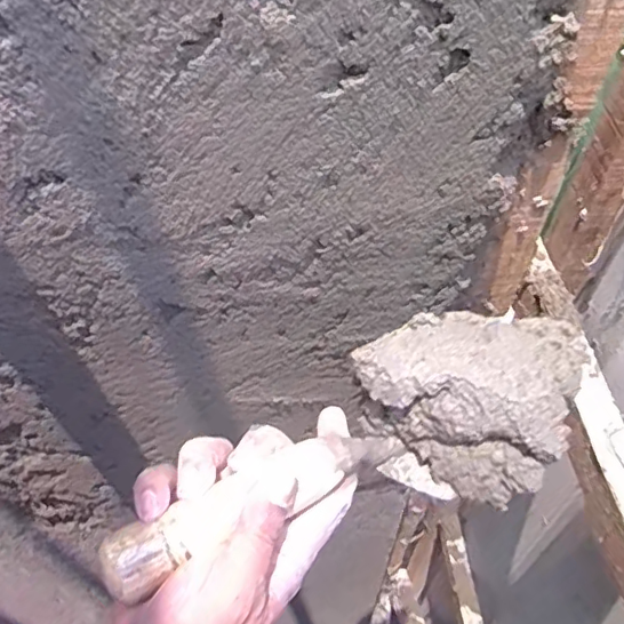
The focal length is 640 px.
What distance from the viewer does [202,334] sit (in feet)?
2.185

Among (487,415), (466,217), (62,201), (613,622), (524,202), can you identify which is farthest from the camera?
(613,622)

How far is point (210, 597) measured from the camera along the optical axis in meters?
0.276

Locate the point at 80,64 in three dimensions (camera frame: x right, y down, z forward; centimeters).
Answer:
(-15.2, -16.3, 42.4)

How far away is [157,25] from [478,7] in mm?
208

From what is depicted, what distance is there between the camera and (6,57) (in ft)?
1.366

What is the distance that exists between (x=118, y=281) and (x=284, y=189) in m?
0.182

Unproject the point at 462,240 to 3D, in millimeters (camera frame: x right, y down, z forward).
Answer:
(138, -66, 593)

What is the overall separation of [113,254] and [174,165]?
112mm

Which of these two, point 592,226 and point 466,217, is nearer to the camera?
point 466,217

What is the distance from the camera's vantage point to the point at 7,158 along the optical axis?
18.60 inches

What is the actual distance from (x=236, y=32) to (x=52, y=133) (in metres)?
0.153

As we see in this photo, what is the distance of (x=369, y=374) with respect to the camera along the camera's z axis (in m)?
0.337

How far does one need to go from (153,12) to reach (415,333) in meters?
0.258

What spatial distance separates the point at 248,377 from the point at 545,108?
1.367 ft

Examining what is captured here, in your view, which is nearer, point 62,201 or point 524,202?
point 62,201

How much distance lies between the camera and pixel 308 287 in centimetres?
62.2

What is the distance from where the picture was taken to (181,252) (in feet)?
1.854

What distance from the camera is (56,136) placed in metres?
0.464

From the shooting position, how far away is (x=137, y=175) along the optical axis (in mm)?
498

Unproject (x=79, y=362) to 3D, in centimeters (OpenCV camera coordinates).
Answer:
(-24.6, 5.4, 68.1)

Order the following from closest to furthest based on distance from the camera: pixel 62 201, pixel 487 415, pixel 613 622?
pixel 487 415, pixel 62 201, pixel 613 622

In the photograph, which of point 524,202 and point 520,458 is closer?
point 520,458
